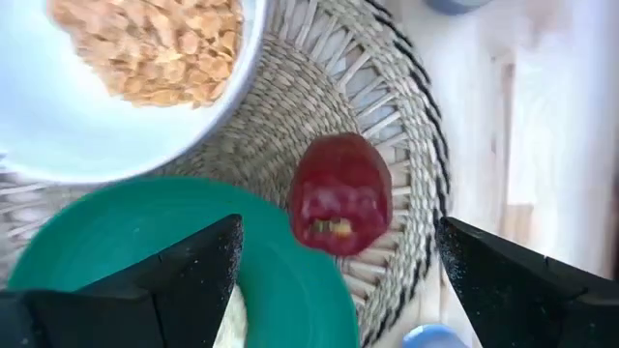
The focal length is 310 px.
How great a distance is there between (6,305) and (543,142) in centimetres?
31.2

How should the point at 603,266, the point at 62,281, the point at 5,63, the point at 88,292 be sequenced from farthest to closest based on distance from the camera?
the point at 603,266 > the point at 62,281 > the point at 5,63 > the point at 88,292

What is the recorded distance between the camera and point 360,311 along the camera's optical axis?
0.261m

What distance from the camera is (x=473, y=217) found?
0.851 ft

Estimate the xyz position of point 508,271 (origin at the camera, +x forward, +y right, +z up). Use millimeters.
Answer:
(74, 47, -23)

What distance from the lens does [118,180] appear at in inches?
5.87

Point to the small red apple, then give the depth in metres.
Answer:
[340, 193], 0.165 metres

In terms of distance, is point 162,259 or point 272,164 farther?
point 272,164

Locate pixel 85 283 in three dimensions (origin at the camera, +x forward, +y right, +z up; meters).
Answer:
(0.239, -0.175, -0.083)

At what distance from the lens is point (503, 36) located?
0.239 meters

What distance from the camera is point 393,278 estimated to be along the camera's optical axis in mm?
256

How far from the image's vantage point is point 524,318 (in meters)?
0.070

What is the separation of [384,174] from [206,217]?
13.5cm

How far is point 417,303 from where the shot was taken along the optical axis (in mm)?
267

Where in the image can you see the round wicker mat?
(388, 106)

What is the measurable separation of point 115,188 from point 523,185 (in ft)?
1.013

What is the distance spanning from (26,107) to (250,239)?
15.8cm

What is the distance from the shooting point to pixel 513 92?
0.245 meters

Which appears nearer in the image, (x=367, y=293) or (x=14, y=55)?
(x=14, y=55)
